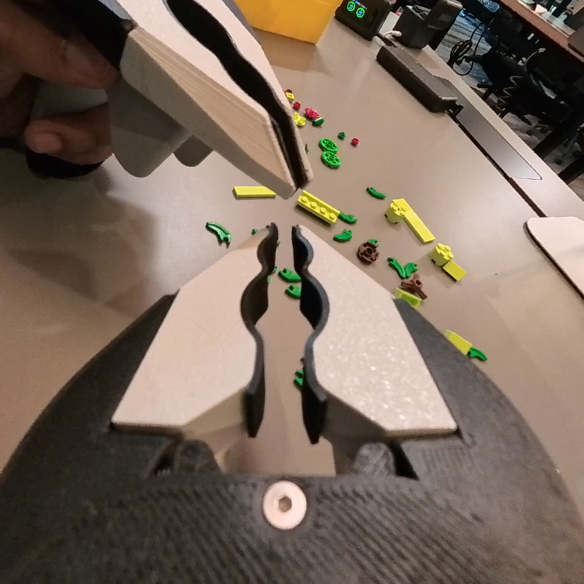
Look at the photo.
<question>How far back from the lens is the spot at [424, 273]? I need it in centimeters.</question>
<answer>28.1 cm</answer>
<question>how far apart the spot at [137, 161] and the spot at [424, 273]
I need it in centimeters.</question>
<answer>22.5 cm</answer>
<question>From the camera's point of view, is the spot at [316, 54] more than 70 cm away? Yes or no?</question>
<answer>no</answer>
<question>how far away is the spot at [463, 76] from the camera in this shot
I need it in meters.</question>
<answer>3.332 m</answer>
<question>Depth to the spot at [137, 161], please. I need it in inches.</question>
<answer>5.2 in</answer>
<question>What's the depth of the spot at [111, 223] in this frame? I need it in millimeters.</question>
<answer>189 mm</answer>
